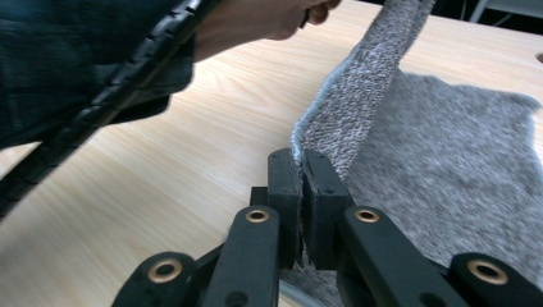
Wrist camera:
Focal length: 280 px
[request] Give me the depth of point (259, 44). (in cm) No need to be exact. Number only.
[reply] 38
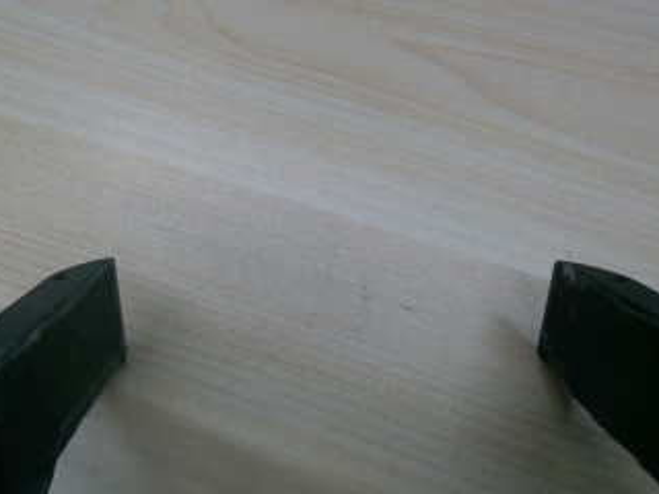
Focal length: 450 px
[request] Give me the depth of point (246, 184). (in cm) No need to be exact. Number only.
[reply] 12
